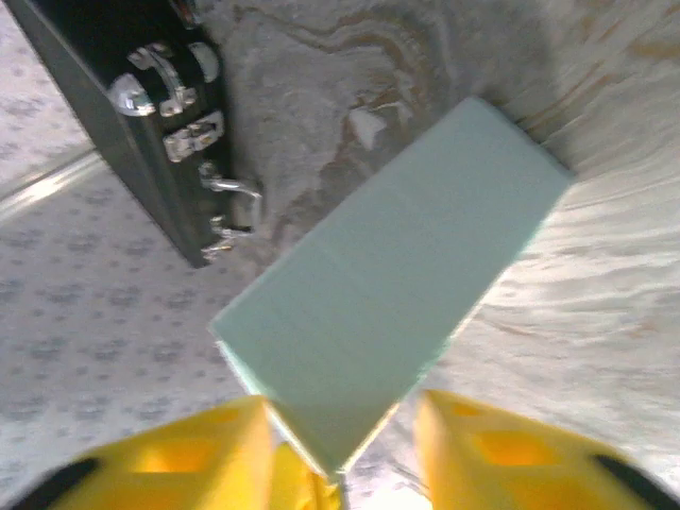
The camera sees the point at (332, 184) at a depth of 0.238 meters.
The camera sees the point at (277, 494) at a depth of 0.194 meters.
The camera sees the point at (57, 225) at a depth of 0.686 meters.
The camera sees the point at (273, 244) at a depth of 0.412 meters.
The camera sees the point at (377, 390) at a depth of 0.090 meters.
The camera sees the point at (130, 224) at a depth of 0.712 meters.
